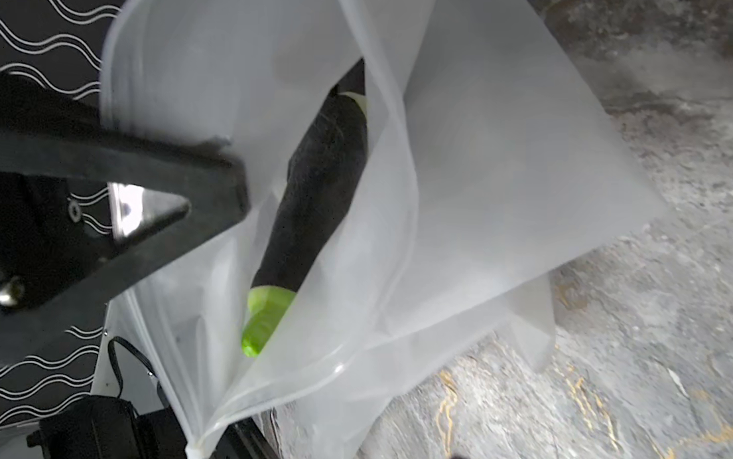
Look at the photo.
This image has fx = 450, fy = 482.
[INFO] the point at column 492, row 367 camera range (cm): 25.6
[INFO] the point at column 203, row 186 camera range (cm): 11.2
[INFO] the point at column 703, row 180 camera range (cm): 19.9
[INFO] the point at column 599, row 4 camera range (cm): 22.5
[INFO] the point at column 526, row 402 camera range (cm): 24.4
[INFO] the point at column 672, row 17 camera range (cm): 20.7
